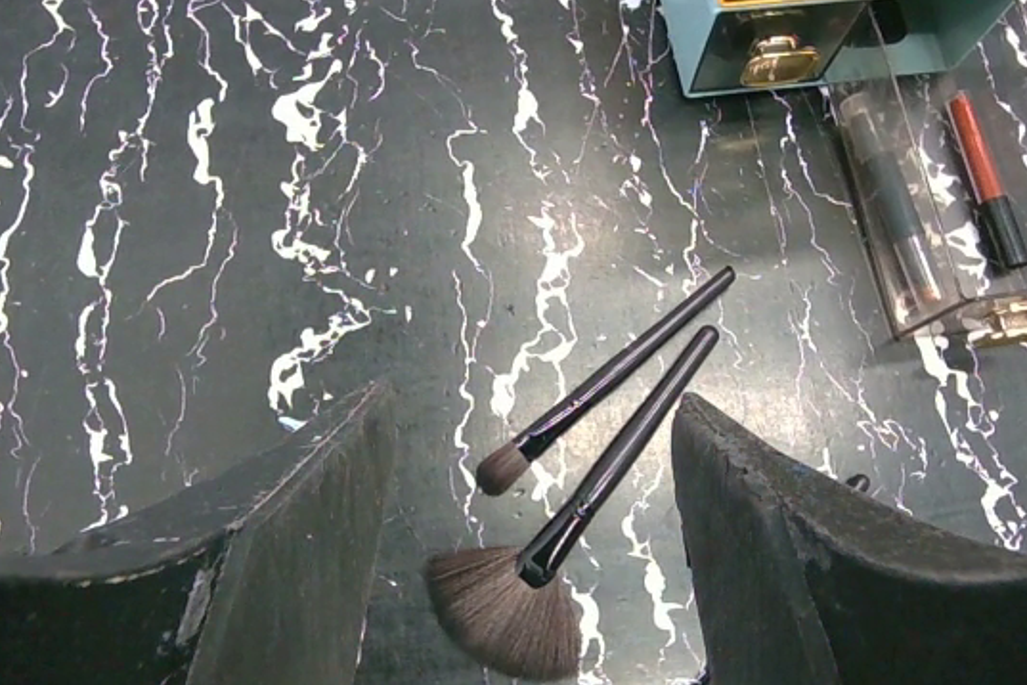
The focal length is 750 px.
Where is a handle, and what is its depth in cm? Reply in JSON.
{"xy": [555, 540], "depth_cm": 33.5}
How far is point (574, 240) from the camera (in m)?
0.393
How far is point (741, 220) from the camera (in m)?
0.400
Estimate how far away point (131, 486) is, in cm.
34.5
